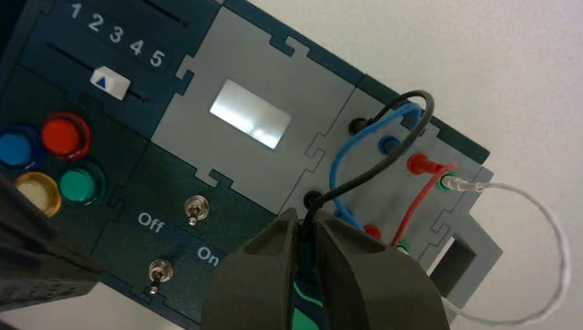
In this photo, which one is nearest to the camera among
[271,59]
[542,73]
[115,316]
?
[271,59]

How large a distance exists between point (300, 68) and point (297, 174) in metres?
0.069

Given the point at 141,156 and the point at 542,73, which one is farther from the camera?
the point at 542,73

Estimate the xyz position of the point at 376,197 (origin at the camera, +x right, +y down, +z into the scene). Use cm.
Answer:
(5.7, 2.2, 20.4)

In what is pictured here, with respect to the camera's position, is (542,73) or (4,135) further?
(542,73)

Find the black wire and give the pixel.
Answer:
(385,160)

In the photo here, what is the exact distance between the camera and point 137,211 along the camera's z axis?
0.207 m

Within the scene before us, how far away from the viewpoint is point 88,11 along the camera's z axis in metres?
0.191

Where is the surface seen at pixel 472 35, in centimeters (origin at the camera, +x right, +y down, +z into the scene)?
(16.5, -11.8, 27.6)

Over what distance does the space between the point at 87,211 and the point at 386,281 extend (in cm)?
21.3

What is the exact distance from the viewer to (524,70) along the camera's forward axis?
27.9cm

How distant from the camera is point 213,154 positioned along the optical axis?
0.664 feet

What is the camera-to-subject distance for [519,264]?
0.989ft

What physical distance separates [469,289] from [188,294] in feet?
0.649

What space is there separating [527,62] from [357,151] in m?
0.207

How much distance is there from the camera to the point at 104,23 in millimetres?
191

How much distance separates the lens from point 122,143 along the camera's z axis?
20.1 cm

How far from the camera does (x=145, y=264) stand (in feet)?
0.697
